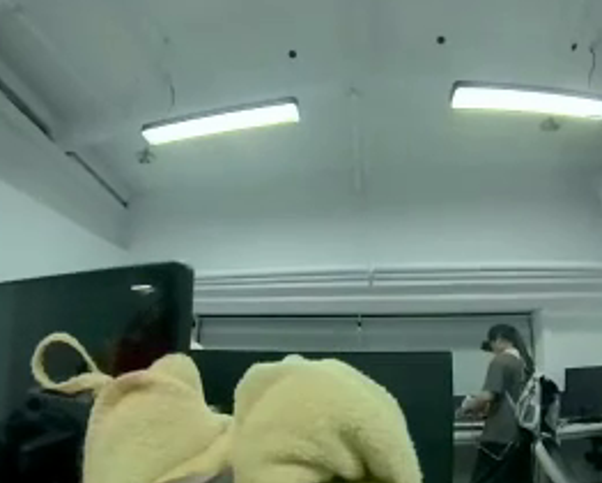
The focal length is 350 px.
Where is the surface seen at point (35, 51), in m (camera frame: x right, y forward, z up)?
(-2.128, 2.289, 1.683)

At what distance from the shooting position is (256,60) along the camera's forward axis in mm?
2634

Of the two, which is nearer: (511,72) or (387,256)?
(511,72)

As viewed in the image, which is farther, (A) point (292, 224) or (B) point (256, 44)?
(A) point (292, 224)

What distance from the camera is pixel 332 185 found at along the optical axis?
3676 millimetres

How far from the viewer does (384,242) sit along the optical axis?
11.110ft

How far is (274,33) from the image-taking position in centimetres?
242.0

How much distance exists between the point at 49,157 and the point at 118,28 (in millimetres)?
1555

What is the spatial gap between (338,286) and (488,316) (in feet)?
5.336

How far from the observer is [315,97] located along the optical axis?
292.8 cm

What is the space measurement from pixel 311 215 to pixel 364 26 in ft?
5.995

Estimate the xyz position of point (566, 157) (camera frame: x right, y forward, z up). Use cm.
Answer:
(263.0, 308.3, 90.4)

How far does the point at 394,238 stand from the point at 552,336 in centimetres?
187.9

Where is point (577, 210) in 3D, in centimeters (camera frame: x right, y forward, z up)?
(279.6, 310.8, 39.9)

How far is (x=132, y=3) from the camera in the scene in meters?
2.094

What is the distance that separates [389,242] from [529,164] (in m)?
1.704

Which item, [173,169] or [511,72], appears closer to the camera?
[511,72]

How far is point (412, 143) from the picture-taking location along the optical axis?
3.275 m

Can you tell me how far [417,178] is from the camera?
11.552ft

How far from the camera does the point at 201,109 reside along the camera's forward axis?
3068 mm

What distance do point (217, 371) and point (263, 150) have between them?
3203mm
